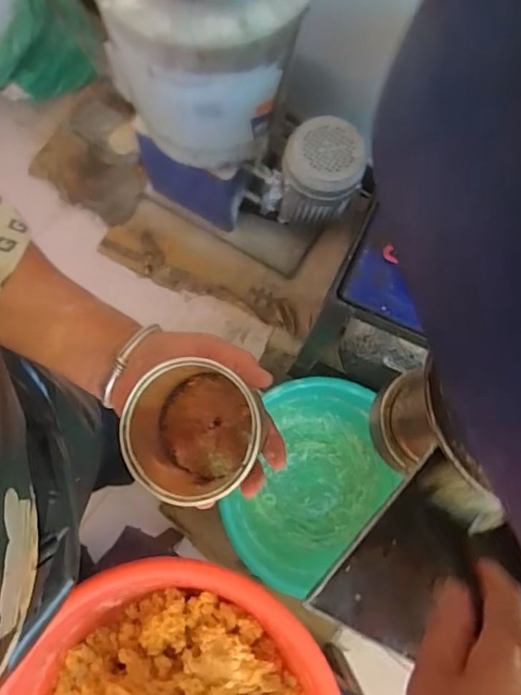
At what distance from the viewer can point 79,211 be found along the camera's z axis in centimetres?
150.5

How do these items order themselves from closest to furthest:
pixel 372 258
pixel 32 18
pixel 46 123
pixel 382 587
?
pixel 382 587 < pixel 372 258 < pixel 32 18 < pixel 46 123

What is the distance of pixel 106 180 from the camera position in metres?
1.530

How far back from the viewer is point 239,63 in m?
0.778

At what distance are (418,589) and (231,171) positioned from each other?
98.2cm

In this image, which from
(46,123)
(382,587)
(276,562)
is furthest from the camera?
(46,123)

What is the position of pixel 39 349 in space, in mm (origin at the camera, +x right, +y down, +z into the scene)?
(-157, -3, 373)

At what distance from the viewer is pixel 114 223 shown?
57.67 inches

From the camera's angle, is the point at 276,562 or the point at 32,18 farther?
the point at 32,18

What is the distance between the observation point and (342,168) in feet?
3.495

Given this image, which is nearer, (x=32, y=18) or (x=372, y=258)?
(x=372, y=258)

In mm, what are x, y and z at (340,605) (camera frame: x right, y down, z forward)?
(47, 149, 328)

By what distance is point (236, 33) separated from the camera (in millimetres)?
725

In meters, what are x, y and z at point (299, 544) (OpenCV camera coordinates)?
(0.092, 0.447, 1.287)

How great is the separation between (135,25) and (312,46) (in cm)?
49.8

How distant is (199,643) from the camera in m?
0.742

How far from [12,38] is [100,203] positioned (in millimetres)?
483

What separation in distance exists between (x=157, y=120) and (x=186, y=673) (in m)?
0.918

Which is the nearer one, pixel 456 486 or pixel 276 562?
pixel 456 486

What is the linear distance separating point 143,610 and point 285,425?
620mm

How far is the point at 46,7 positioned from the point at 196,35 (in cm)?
96.2

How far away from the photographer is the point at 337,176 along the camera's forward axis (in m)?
1.062

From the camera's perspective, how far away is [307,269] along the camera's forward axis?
141.0 centimetres
